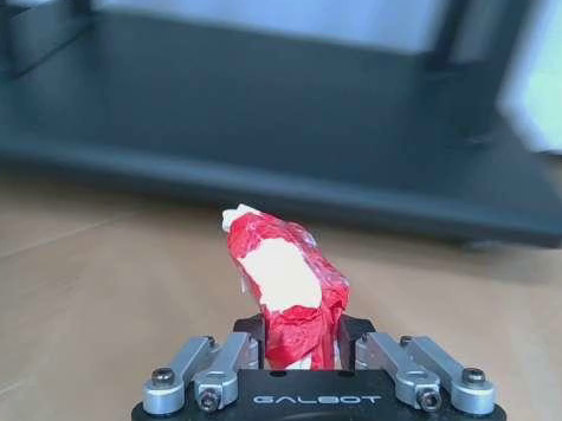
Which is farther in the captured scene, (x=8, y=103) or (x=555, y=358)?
(x=8, y=103)

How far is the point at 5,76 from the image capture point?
0.474 metres

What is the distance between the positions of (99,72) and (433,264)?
414 mm

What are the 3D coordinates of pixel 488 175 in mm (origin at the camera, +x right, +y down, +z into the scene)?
(201, -34, 450)

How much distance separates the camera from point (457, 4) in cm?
61.8

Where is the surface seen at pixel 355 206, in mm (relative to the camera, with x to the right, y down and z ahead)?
(63, -3, 396)

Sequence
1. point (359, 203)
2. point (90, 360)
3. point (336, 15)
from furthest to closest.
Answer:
1. point (336, 15)
2. point (359, 203)
3. point (90, 360)

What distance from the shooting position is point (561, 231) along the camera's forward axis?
1.367ft

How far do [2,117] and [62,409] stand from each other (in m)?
0.268

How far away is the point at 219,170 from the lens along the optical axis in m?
0.400

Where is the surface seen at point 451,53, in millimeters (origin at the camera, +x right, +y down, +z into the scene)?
(247, -228, 677)

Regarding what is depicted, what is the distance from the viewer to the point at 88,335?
0.358 m

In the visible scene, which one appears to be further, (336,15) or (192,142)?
(336,15)

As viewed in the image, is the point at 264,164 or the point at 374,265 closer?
the point at 264,164

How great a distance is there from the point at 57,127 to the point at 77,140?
0.032 m

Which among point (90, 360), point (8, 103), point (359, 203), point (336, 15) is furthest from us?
point (336, 15)

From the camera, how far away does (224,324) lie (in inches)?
15.28

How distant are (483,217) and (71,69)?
45.0 cm

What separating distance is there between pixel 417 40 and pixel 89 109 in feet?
1.690

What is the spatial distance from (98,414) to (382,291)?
264mm

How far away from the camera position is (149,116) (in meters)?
0.454

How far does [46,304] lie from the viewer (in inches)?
14.85

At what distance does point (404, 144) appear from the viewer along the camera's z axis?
18.89 inches
